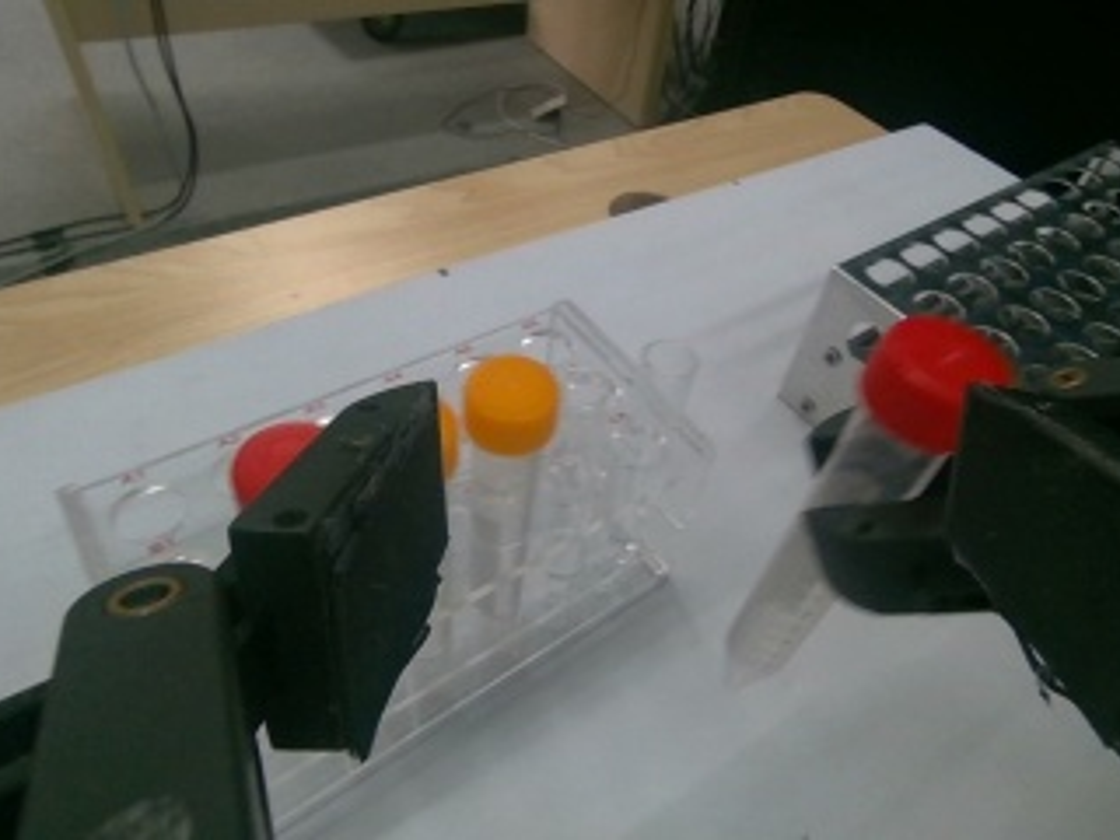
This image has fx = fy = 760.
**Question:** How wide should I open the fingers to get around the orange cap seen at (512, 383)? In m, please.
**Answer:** 0.019

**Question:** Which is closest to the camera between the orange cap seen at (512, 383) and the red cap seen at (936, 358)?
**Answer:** red cap

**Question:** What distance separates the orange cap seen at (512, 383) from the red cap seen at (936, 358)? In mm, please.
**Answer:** 85

